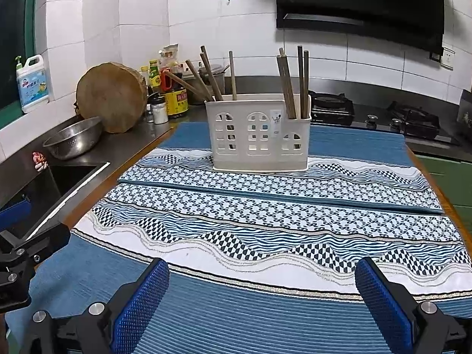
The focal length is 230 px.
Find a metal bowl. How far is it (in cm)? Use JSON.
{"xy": [74, 140], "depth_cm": 60.7}
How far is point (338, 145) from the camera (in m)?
0.554
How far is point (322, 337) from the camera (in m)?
0.197
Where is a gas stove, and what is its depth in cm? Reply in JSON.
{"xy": [412, 121], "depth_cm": 83.5}
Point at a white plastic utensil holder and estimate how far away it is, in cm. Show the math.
Location: (253, 137)
Edges: (210, 133), (309, 132)
Size in pixels = √((309 − 210)² + (133 − 132)²) = 99 px
Actual size ≈ 18.6 cm
Depth = focal length × actual size ÷ size in pixels = 230 × 18.6 ÷ 99 = 43.2 cm
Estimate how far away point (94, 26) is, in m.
0.663
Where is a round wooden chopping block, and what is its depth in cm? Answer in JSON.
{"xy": [112, 91], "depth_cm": 71.6}
